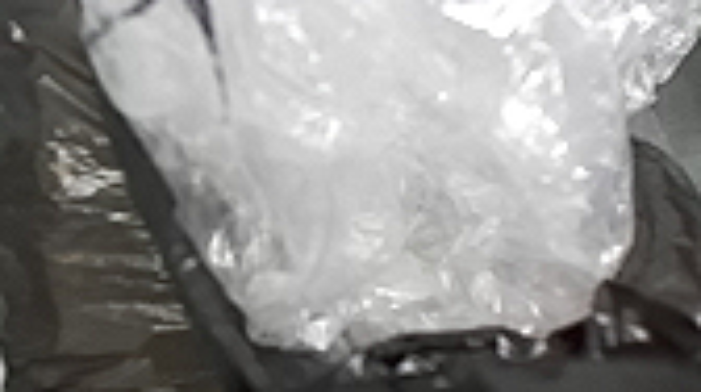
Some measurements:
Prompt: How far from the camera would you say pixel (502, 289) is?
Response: I'd estimate 14.1 cm.

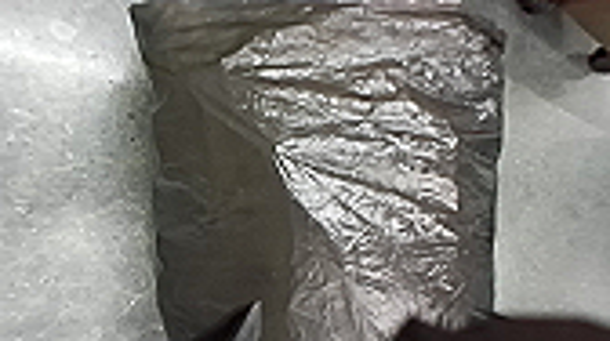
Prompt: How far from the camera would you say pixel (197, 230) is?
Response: I'd estimate 22.0 cm.

